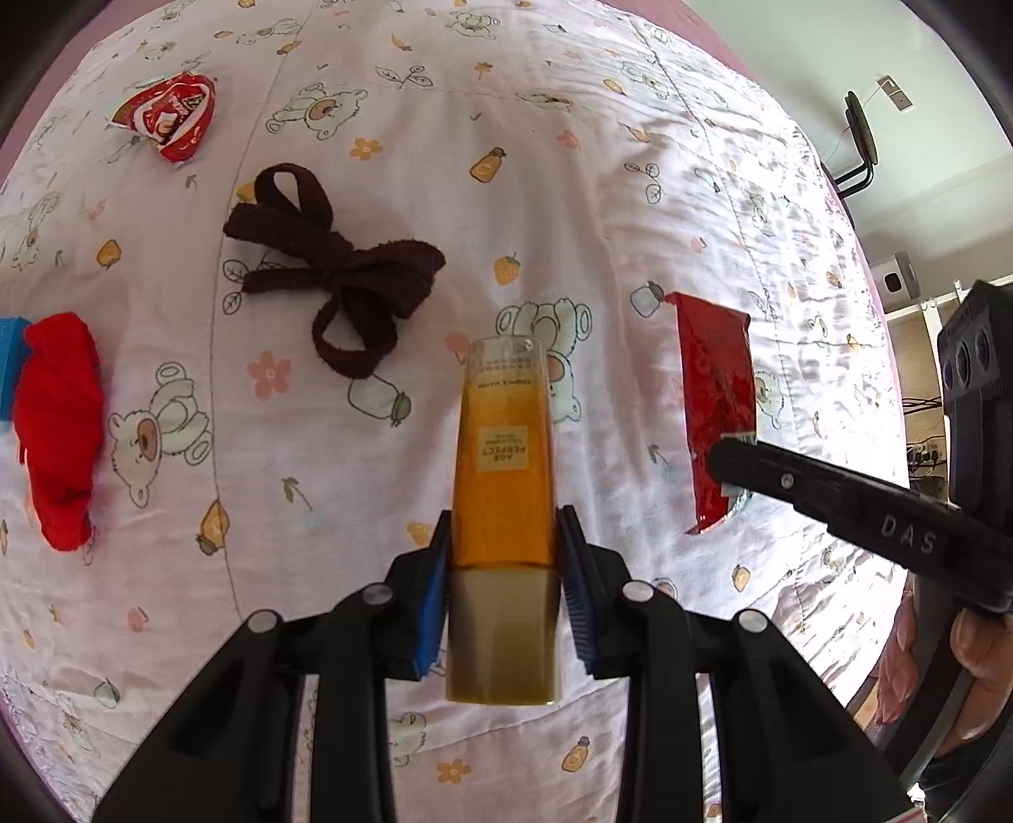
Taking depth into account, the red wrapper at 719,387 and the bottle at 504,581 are 12.2 centimetres apart.
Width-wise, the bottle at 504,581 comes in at 2.8 centimetres.
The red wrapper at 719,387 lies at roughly 15.0 centimetres from the camera.
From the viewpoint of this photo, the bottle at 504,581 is 9.6 centimetres away.
